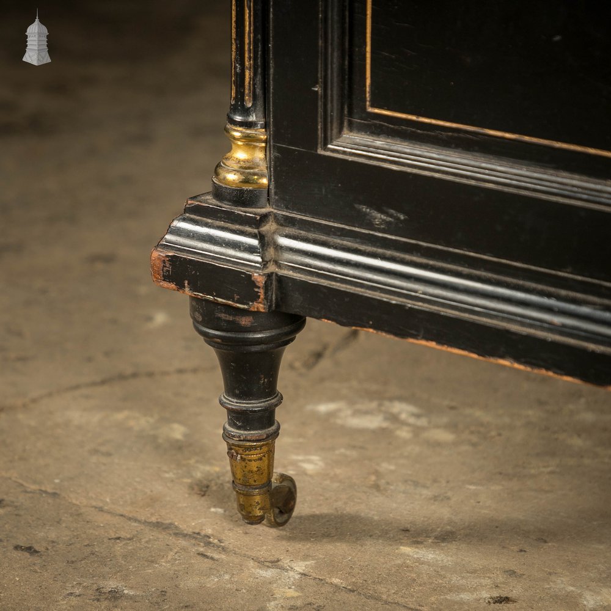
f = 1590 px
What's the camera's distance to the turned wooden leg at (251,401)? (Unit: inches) 46.8 inches
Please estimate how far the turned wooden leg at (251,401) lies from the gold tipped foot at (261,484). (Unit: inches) 2.8 inches
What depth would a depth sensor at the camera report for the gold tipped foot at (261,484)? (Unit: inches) 47.9 inches
